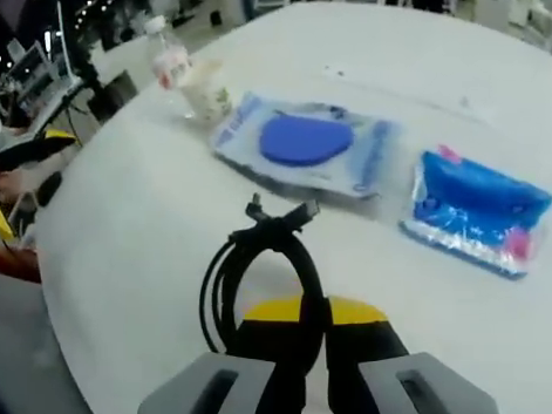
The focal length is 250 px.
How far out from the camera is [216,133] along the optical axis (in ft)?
0.97

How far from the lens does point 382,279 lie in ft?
0.56

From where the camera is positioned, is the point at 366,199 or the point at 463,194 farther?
the point at 366,199

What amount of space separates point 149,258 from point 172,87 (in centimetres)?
24.5

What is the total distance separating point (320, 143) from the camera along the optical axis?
243 mm

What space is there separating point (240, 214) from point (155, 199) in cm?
12.8

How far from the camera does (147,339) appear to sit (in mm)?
190

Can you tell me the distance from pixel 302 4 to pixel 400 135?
2.919ft

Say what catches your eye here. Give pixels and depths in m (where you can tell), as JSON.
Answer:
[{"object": "coiled black cable", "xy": [256, 275]}, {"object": "blue disc", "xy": [313, 141], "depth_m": 0.248}, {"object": "blue packet", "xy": [477, 211], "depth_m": 0.157}]

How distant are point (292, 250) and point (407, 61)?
39.5 cm

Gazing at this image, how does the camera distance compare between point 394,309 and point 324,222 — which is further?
point 324,222

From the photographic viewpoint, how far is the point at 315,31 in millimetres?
494

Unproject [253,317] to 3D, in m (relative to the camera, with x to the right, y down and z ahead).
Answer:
(-0.009, 0.041, 0.086)

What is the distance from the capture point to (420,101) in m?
0.27

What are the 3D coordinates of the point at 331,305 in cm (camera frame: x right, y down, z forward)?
(2.1, 4.0, 9.3)

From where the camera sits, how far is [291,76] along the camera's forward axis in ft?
1.21

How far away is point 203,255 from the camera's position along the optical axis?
22.6cm

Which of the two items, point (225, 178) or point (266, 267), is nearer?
point (266, 267)
